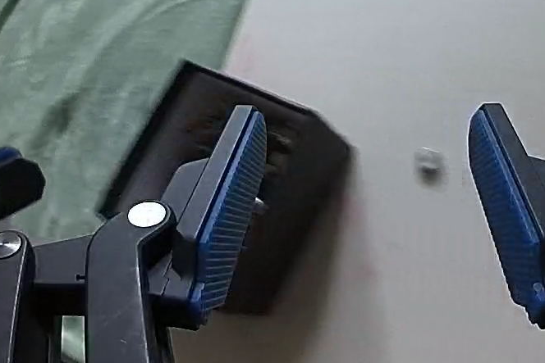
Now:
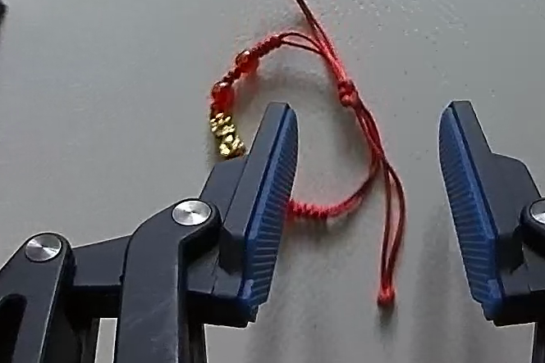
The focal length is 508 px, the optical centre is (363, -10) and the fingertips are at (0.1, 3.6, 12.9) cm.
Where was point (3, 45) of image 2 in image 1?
[361, 177]
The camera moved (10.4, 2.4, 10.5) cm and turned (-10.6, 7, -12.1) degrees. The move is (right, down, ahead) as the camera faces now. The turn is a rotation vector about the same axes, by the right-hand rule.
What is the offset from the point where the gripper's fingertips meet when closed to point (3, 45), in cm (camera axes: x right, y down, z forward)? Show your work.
Same point in image 1: (361, 177)
Lens distortion: too large to triangulate
Estimated depth ≈ 17.4 cm
Right of the camera ≈ -15.2 cm
Down from the camera ≈ 2.3 cm
Offset = (right, down, depth) - fingertips = (-15.2, 2.3, 17.4) - (0.1, 3.6, 12.9) = (-15.3, -1.3, 4.5) cm
Would the fingertips close on that exact spot? no
